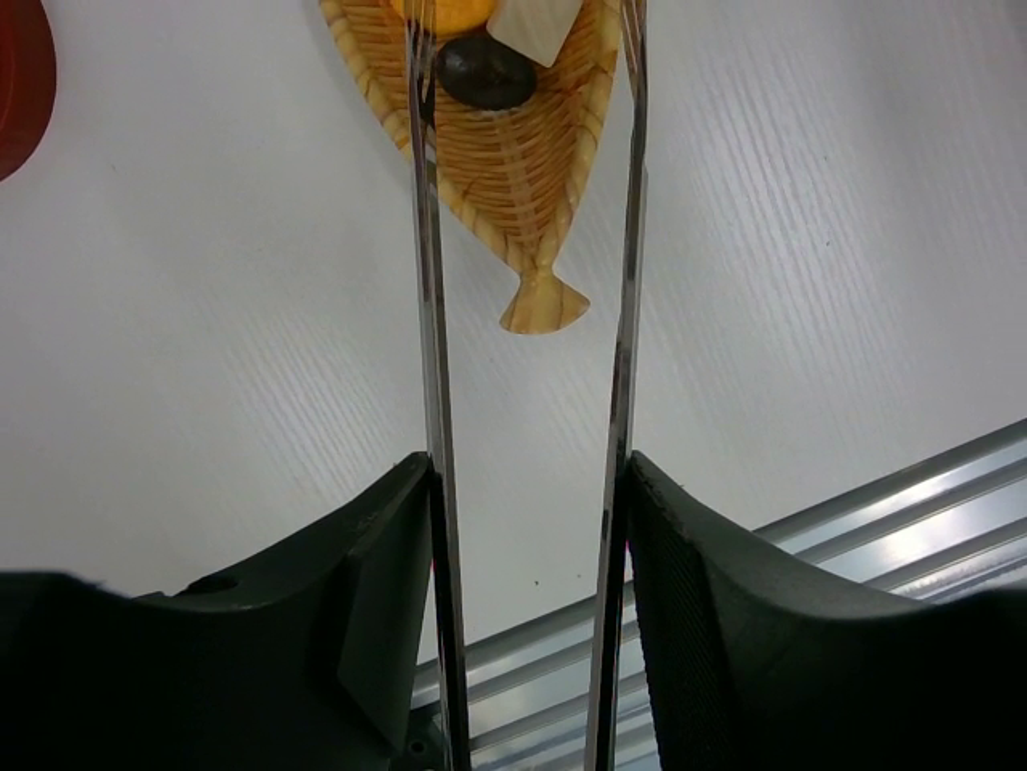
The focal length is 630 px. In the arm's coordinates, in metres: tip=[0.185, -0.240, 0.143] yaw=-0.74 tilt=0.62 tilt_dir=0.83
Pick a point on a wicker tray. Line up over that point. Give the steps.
Wicker tray: at (515, 167)
Going straight down, the gripper lands at: (528, 357)
Offset right in the image: about -0.004 m
Offset up in the image: about 0.077 m
Image right, in the arm's axes = (cos(yaw), sin(yaw)) = (cos(-0.74), sin(-0.74)) = (0.738, -0.674)
Image up, in the arm's axes = (-sin(yaw), cos(yaw)) = (0.674, 0.738)
Move = offset right * image right + offset up * image up = -0.004 * (0.738, -0.674) + 0.077 * (0.674, 0.738) = (0.049, 0.060) m
New position = tip + move = (0.185, -0.240) + (0.049, 0.060) = (0.234, -0.180) m
Distance to move = sqrt(0.049^2 + 0.060^2) = 0.077 m
Lined up before the move (within 0.02 m)? 0.077 >= 0.02, so no
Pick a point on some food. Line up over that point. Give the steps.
Food: at (483, 73)
Going straight down, the gripper lands at: (528, 357)
Offset right in the image: about -0.015 m
Offset up in the image: about 0.110 m
Image right, in the arm's axes = (cos(yaw), sin(yaw)) = (cos(-0.74), sin(-0.74)) = (0.738, -0.674)
Image up, in the arm's axes = (-sin(yaw), cos(yaw)) = (0.674, 0.738)
Move = offset right * image right + offset up * image up = -0.015 * (0.738, -0.674) + 0.110 * (0.674, 0.738) = (0.063, 0.091) m
New position = tip + move = (0.185, -0.240) + (0.063, 0.091) = (0.248, -0.149) m
Distance to move = sqrt(0.063^2 + 0.091^2) = 0.111 m
Lined up before the move (within 0.02 m)? 0.111 >= 0.02, so no
